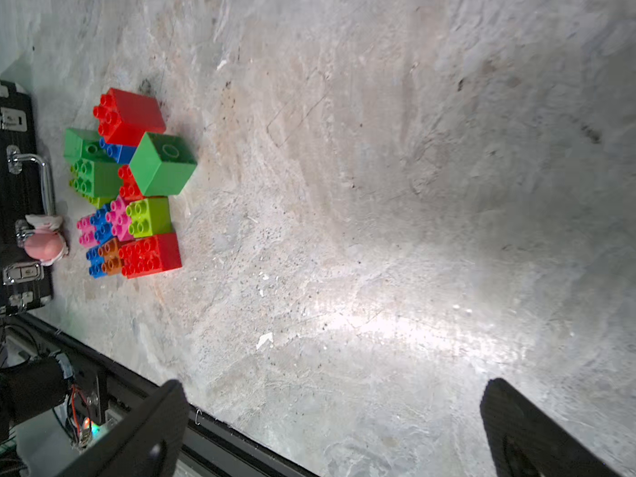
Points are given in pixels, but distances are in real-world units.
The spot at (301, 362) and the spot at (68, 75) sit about 421 mm from each other.
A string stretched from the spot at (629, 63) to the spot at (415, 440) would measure 205 mm.
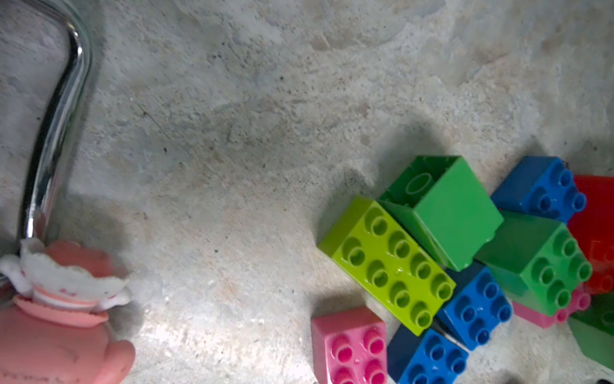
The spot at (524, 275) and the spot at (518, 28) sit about 120 mm from each other.
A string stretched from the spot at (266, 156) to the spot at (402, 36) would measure 85 mm.
